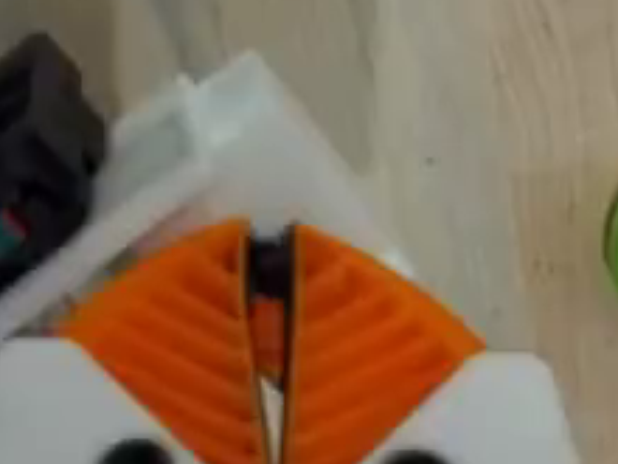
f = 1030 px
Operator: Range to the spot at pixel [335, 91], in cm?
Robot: The spot at pixel [335, 91] sits about 37.7 centimetres away.
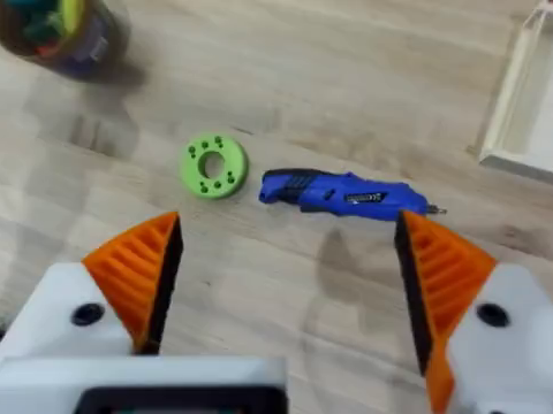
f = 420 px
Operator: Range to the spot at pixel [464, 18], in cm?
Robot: The spot at pixel [464, 18] sits about 53.2 centimetres away.
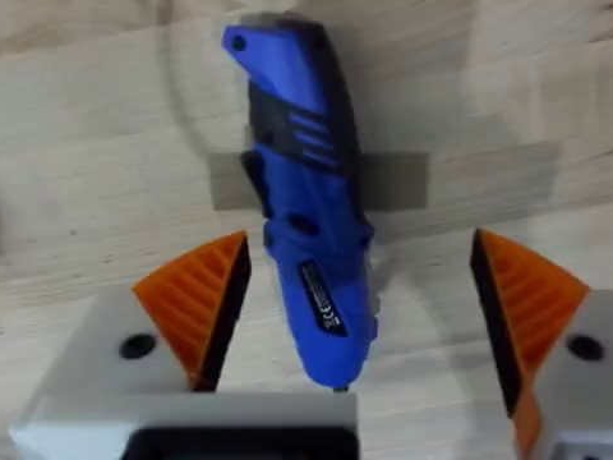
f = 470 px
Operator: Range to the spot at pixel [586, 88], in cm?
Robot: The spot at pixel [586, 88] sits about 22.6 centimetres away.
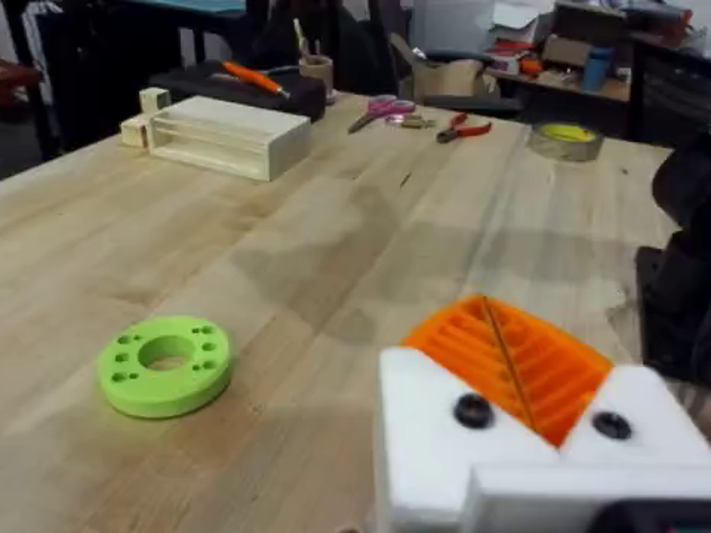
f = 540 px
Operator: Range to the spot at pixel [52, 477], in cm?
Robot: The spot at pixel [52, 477] sits about 31.1 centimetres away.
